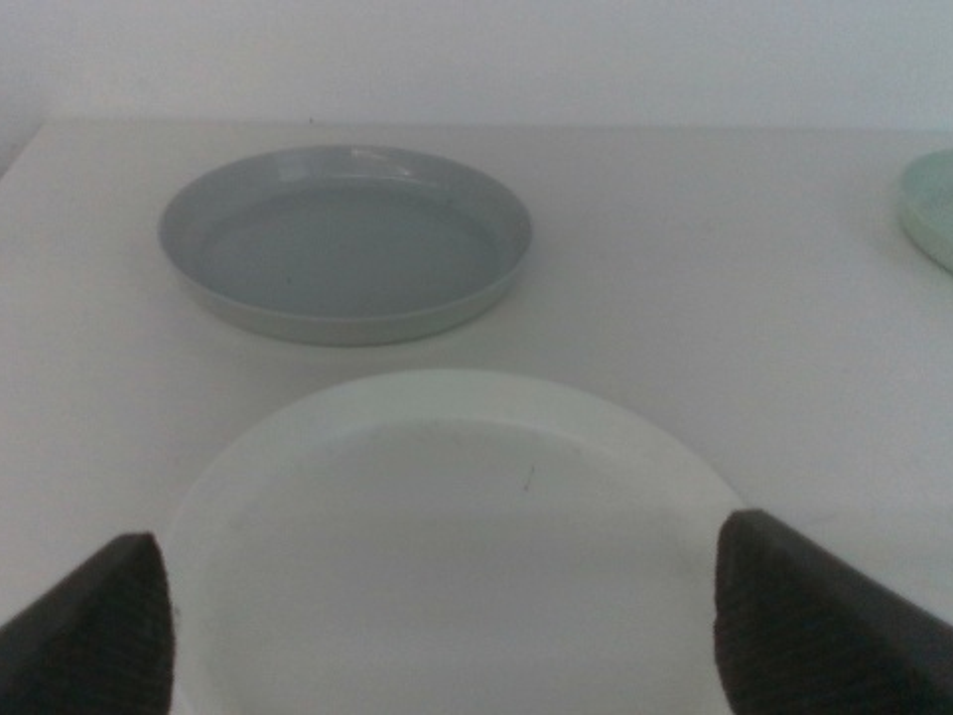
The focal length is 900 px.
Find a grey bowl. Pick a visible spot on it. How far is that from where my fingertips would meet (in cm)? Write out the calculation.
Where the fingertips would meet: at (450, 592), depth ≈ 11.9 cm
Grey bowl: at (338, 245), depth ≈ 48.1 cm
Forward = object depth − fingertip depth = 48.1 − 11.9 = 36.2 cm
Right of the fingertips ≈ -4.8 cm
Down from the fingertips ≈ -9.1 cm
Distance = √(forward² + right² + down²) = √(36.2² + (-4.8)² + (-9.1)²) = 37.6 cm
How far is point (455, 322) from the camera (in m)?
0.420
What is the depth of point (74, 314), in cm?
42.5
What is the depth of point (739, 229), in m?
0.522
